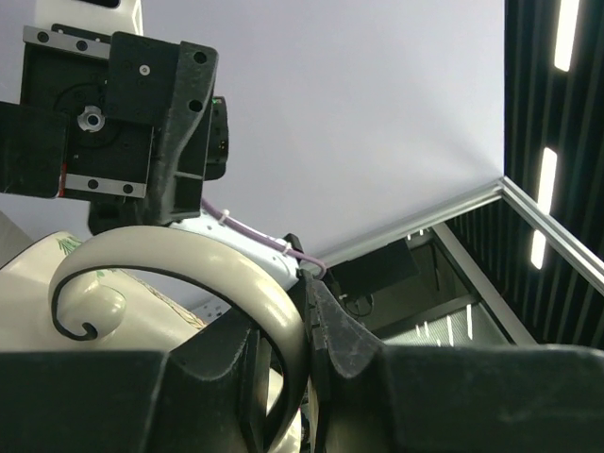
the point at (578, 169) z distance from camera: 2.43 meters.
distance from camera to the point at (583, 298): 2.94 meters.
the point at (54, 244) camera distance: 0.13 meters.
